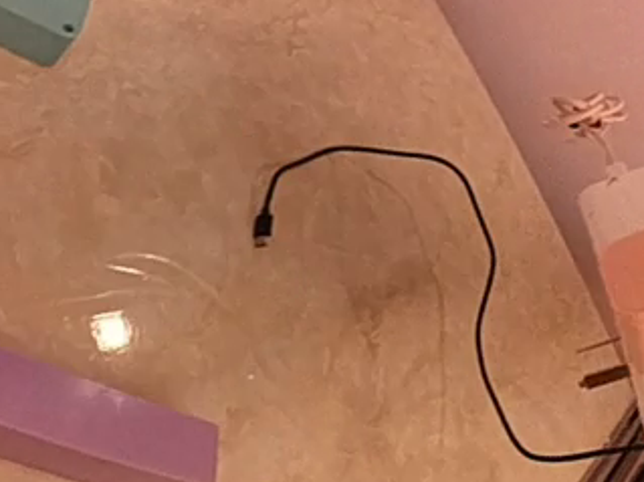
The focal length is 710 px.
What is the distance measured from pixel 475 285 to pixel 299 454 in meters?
0.266

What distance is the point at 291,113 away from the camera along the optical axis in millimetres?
523

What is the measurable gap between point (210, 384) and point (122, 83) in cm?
18.9

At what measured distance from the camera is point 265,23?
1.803ft

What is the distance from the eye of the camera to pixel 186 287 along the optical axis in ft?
1.281

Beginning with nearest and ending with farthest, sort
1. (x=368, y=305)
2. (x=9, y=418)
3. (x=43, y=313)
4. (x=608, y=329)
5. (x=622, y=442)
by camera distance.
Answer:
1. (x=9, y=418)
2. (x=43, y=313)
3. (x=368, y=305)
4. (x=622, y=442)
5. (x=608, y=329)

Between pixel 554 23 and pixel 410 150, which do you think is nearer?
pixel 410 150

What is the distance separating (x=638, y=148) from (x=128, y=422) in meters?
0.689

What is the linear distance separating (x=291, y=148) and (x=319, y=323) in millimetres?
132

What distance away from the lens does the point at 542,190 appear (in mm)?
856

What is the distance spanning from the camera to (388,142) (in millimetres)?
601

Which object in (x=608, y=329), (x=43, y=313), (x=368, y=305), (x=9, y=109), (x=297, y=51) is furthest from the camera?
(x=608, y=329)

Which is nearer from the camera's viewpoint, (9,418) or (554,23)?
(9,418)

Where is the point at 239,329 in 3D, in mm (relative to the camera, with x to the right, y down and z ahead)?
(-47, 51, 405)

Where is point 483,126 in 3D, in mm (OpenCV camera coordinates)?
(175, -124, 752)

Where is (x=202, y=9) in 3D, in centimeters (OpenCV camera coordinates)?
(-8.7, -17.2, 50.5)

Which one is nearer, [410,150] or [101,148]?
[101,148]

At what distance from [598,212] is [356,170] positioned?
0.977ft

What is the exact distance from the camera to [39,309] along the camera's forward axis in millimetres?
323

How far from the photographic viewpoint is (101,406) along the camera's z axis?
0.273 m

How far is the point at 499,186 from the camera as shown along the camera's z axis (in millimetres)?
718

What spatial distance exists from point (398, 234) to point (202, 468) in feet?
0.991

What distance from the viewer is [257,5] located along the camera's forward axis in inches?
21.77
